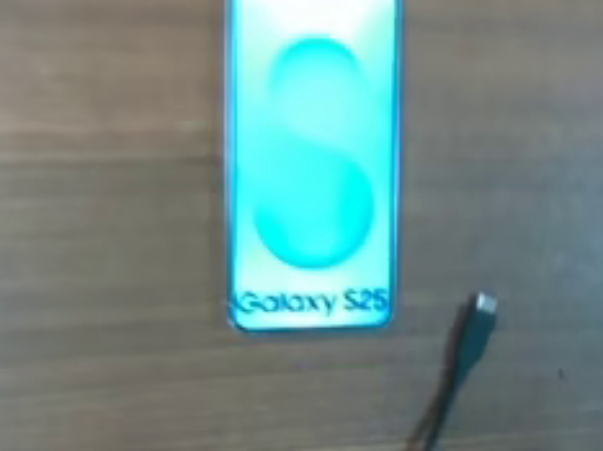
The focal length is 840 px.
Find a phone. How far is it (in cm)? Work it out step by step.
Location: (315, 19)
Opposite edges: (227, 147), (397, 150)
Size in the image = √((397 − 227)² + (150 − 147)²) = 170 px
Actual size ≈ 7.1 cm
Distance from the camera = focal length × actual size / size in the image = 840 × 7.1 / 170 = 35.1 cm
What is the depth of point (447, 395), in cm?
37.2
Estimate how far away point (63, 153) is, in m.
0.322
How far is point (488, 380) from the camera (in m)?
0.378
